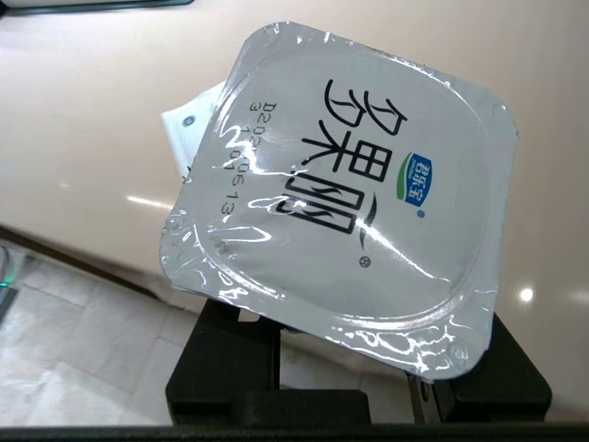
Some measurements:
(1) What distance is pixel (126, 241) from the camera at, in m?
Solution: It's roughly 0.356 metres from the lens.
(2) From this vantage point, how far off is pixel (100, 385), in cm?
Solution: It's 127.0 centimetres away.
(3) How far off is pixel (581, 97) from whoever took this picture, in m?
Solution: 0.292 metres from the camera.
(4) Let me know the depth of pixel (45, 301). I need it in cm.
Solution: Roughly 144.0 centimetres from the viewpoint.
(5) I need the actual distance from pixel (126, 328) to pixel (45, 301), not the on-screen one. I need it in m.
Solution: approx 0.378 metres
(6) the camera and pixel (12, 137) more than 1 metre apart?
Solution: no
